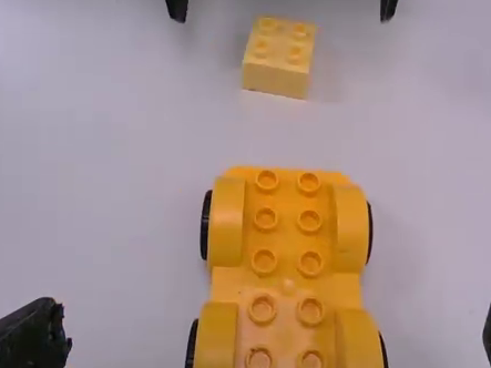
Using the camera on my hand, how far up or down is the pale yellow block seen at x=282, y=46 from where I point?
Options: up 31 mm | down 31 mm
up 31 mm
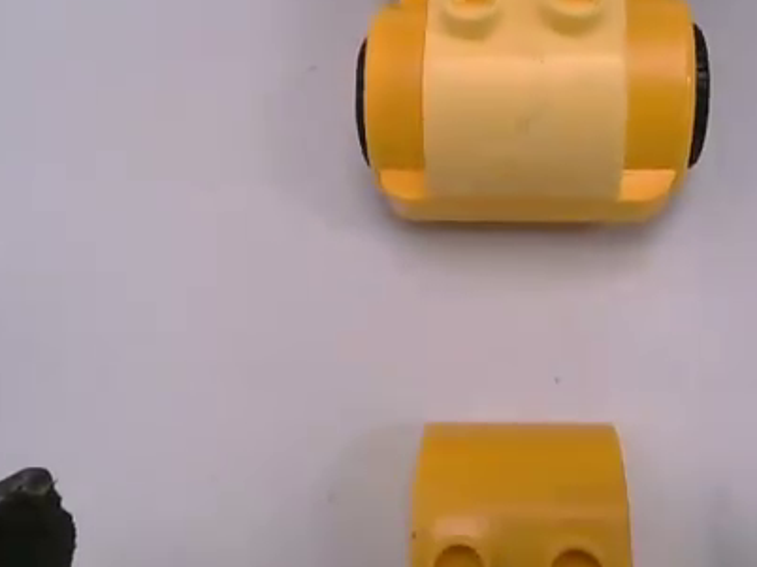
Using the camera on my hand, how far up or down is the black wheel seen at x=701, y=42 from where I point?
Options: down 49 mm | up 49 mm
up 49 mm
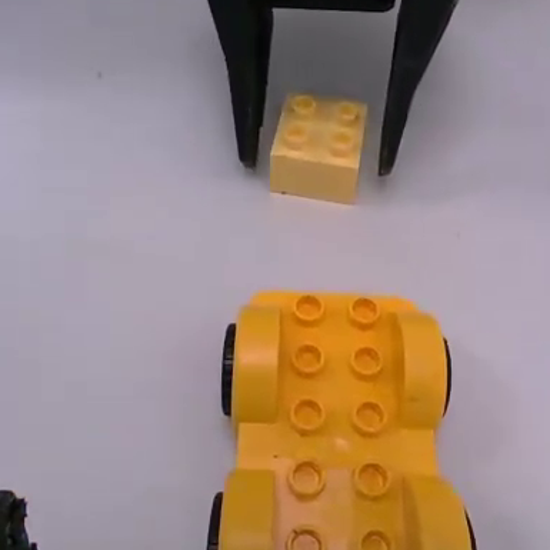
Using the camera on my hand, how far up or down is the pale yellow block seen at x=316, y=149 from where I point?
Options: down 39 mm | up 39 mm
up 39 mm
